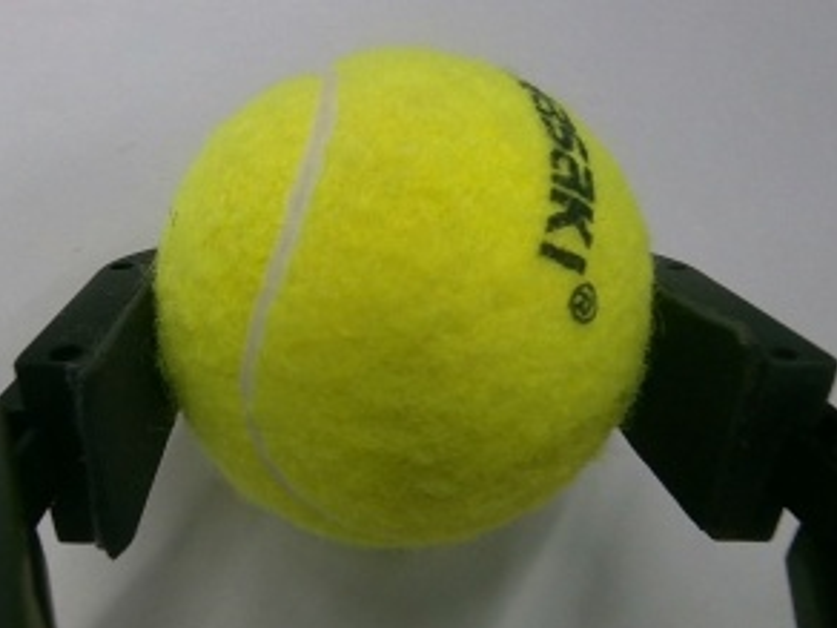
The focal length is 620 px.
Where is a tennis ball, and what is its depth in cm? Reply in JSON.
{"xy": [405, 265], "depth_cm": 6.2}
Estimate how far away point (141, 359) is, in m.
0.08
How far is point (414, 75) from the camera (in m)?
0.07
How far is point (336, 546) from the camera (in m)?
0.10
